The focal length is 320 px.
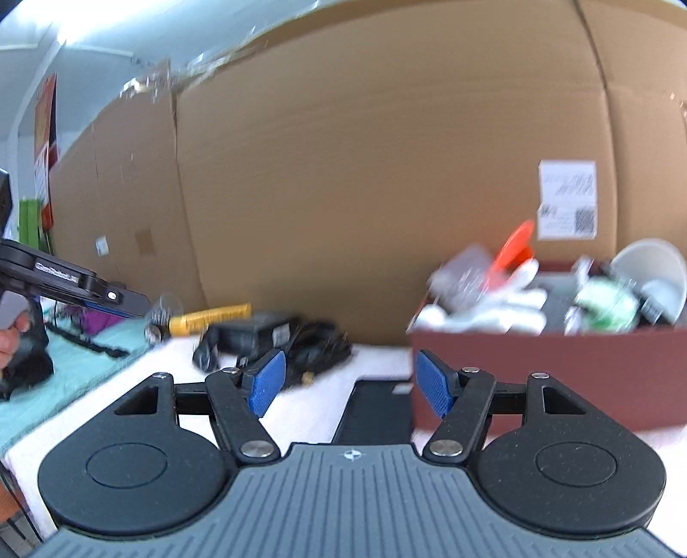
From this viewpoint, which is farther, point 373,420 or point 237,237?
point 237,237

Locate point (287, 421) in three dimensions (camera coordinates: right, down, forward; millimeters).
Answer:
(-62, 146, 286)

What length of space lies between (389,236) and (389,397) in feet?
0.659

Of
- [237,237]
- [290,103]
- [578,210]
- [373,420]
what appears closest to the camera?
[373,420]

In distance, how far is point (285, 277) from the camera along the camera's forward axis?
483 millimetres

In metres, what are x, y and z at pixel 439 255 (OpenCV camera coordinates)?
(0.112, -0.023, 0.391)

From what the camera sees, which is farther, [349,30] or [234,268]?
[234,268]

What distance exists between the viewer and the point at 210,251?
0.528 m

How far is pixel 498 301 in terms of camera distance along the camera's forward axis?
217mm

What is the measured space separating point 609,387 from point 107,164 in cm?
96.2

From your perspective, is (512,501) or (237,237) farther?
(237,237)

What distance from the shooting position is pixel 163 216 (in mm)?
551

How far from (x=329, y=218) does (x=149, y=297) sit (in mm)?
512

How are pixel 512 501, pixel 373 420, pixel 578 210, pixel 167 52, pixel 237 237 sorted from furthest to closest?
pixel 167 52, pixel 237 237, pixel 578 210, pixel 373 420, pixel 512 501

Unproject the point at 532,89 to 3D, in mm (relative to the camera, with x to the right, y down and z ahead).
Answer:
(216, -217, 286)

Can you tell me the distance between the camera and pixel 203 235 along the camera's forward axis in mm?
522

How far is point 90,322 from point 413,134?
2.621 feet

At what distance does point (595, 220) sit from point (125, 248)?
90.5cm

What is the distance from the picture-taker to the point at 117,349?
1.568 ft

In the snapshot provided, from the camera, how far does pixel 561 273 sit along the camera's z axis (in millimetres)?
329

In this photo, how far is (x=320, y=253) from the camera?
1.476ft

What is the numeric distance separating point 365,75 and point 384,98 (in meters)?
0.042

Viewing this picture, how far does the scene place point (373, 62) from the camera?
1.127 feet
